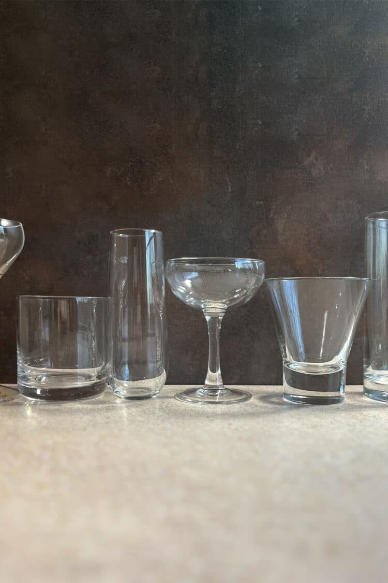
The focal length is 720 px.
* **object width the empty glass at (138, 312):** 5.0 centimetres.
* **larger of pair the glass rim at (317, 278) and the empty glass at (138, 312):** The empty glass.
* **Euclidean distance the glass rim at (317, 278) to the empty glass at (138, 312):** 16.5 centimetres.
